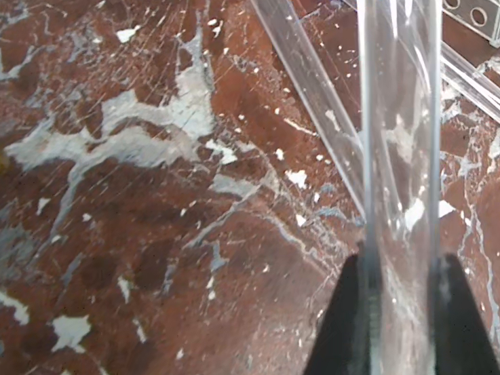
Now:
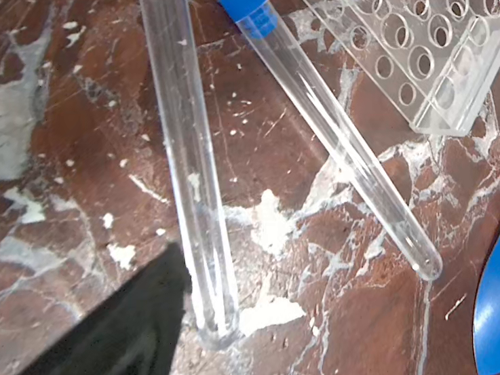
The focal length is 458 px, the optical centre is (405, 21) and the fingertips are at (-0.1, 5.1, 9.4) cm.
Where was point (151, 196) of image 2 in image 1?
[304, 132]
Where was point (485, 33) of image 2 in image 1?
out of view
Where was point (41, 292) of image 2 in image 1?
[250, 211]
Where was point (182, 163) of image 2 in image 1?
[316, 104]
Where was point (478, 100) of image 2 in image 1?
out of view
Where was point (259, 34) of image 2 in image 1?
out of view
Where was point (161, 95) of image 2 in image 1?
[285, 59]
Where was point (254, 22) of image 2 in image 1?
out of view
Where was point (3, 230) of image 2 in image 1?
[212, 171]
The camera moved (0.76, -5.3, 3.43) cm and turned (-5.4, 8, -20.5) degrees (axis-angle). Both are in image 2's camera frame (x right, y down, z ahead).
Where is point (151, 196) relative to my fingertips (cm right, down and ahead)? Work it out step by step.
In image 1: (304, 132)
Lens distortion: small
Corrected for the turn = (304, 132) rotated by (5.4, -8, 20.5) degrees = (211, 37)
Parallax in y = 37 − 196 = -159 px
Pixels from centre = 37 − 21 = 16 px
Depth = (focal length × move down − pixels from centre × move ahead) / parallax = (458 × (-5.3) − 16 × 3.43) / (-159) = (-2427.4 − 54.88) / (-159) = -2482.28 / (-159) = 15.6 cm
Right of the camera ≈ -8.7 cm
Down from the camera ≈ 5.6 cm
From the fingertips = (right, down, depth) − fingertips = (-8.7, 5.6, 15.6) − (-0.1, 5.1, 9.4) = (-8.6, 0.5, 6.2) cm
Would the fingertips close on that exact spot? no
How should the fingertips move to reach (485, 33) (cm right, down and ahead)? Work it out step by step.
In image 1: out of view, so can't triangulate
Depth by eye ≈ 24.1 cm
Right of the camera = (x − centre x) × depth / focal length = (485 − 405) × 24.1 / 458 = 4.2 cm
Down from the camera = (y − centre y) × depth / focal length = (33 − 21) × 24.1 / 458 = 0.6 cm
From the fingertips = (right, down, depth) − fingertips = (4.2, 0.6, 24.1) − (-0.1, 5.1, 9.4) = (4.3, -4.5, 14.7) cm
Would the fingertips close on that exact spot? no
